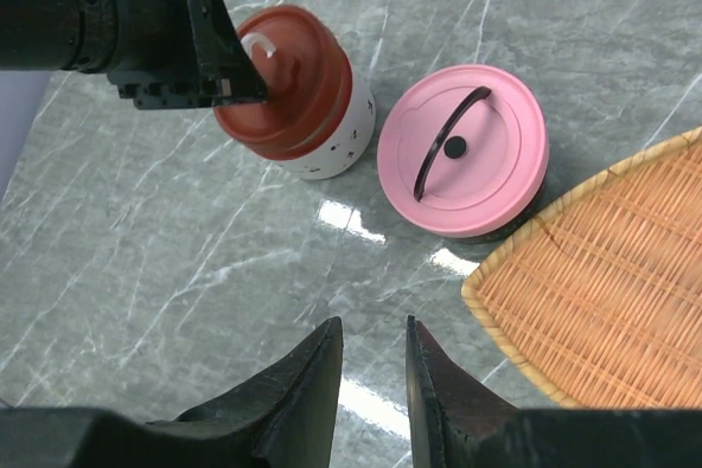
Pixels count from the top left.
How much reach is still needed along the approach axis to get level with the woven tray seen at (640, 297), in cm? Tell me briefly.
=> 12.2 cm from the fingertips.
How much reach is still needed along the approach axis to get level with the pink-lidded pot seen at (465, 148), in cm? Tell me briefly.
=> 19.3 cm from the fingertips.
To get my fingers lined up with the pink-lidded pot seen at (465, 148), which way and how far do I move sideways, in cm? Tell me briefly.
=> My estimate is 5.8 cm right.
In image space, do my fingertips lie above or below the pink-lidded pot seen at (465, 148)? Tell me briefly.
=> In the frame, the fingertips are below the pink-lidded pot seen at (465, 148).
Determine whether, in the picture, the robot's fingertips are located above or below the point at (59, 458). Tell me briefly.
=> The robot's fingertips appear above the point at (59, 458) in the picture.
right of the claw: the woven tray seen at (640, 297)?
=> yes
